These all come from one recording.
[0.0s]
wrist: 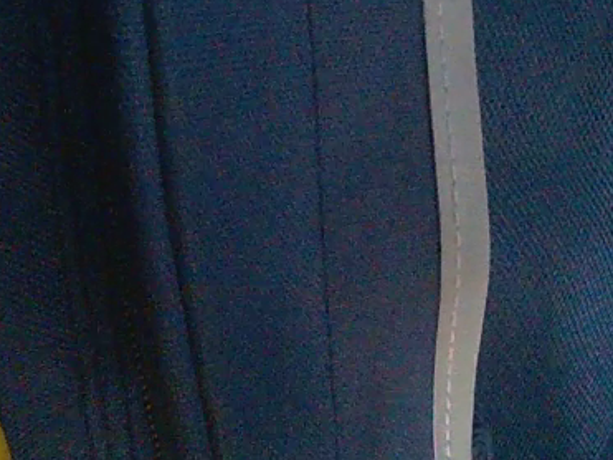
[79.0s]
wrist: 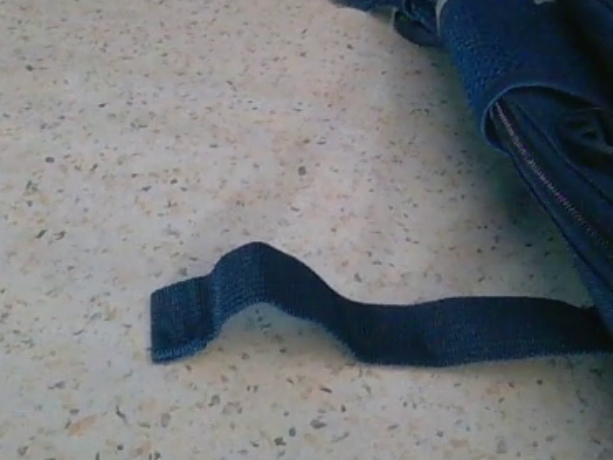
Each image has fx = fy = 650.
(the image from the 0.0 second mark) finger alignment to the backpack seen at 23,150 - left 4 cm and up 4 cm
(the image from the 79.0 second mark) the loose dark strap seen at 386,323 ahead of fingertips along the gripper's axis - 10 cm
